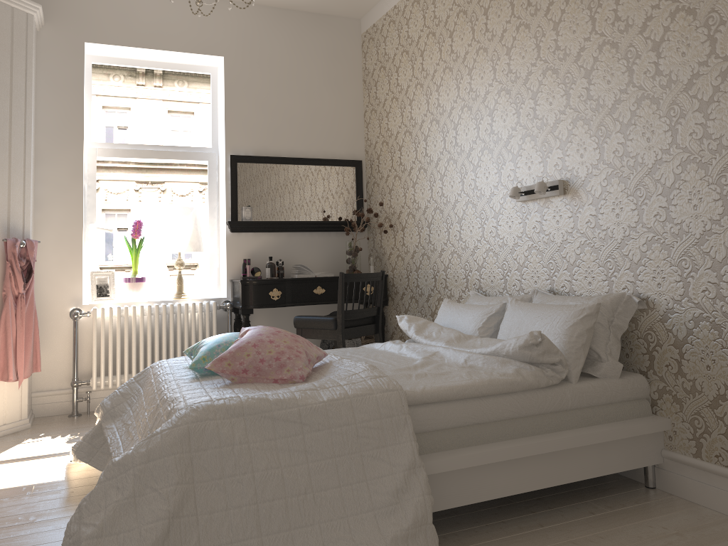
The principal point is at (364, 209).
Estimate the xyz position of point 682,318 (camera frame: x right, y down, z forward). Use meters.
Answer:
(1.19, 0.41, 2.35)

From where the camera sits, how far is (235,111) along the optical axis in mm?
4675

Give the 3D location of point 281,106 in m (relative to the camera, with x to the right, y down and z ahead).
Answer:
(-0.64, -0.80, 4.82)

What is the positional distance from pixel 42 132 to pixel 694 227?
12.7 ft

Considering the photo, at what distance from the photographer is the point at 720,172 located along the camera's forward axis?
7.24ft

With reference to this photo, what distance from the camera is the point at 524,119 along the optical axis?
126 inches

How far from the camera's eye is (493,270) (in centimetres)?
345

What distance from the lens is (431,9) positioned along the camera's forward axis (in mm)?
4098

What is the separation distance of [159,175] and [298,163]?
1037 millimetres

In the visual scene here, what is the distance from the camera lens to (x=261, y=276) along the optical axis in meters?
4.64

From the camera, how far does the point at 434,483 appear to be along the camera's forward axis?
6.60ft

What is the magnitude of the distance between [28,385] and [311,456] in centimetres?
273

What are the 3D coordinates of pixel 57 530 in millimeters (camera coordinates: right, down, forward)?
(-1081, 1131, 2216)

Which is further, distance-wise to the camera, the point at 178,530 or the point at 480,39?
the point at 480,39

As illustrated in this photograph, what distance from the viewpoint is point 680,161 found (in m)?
2.36

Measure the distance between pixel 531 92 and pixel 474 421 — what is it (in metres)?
1.72

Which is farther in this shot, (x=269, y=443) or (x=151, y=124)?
(x=151, y=124)

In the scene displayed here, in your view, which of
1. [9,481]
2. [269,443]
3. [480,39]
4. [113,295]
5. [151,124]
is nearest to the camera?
[269,443]

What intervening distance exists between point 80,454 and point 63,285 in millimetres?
1765

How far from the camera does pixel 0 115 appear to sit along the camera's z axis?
3666 millimetres

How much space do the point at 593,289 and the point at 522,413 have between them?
0.78m

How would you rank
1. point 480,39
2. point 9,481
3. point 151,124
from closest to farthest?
point 9,481
point 480,39
point 151,124

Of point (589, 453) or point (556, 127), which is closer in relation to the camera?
point (589, 453)
